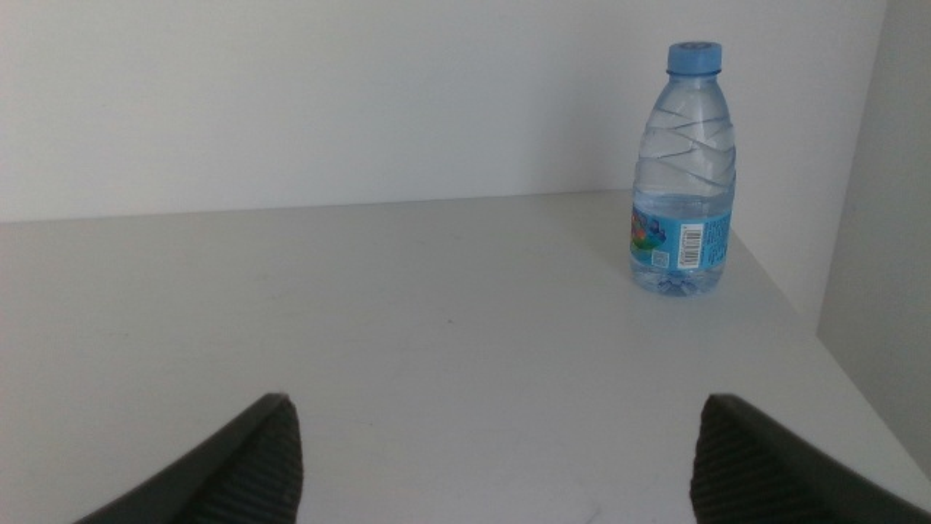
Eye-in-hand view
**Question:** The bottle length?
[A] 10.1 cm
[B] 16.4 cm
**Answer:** B

